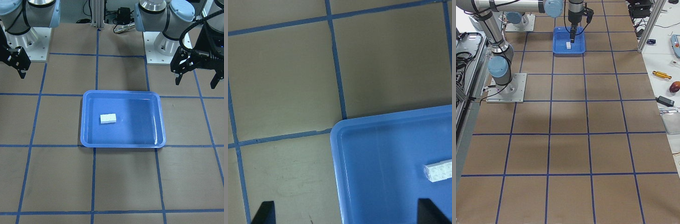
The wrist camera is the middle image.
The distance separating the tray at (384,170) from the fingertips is 360 mm.
